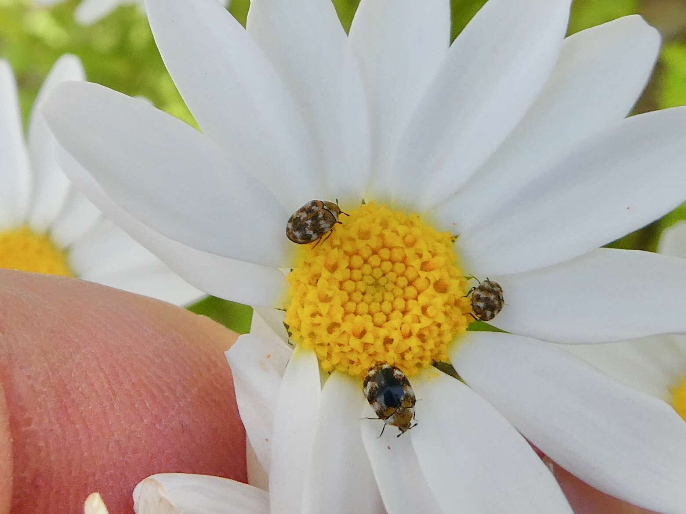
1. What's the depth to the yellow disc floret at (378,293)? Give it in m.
0.052 m
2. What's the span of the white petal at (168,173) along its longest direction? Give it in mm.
13 mm
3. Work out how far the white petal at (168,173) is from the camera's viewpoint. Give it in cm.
4.7 cm
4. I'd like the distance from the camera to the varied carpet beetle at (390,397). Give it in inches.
1.9 in
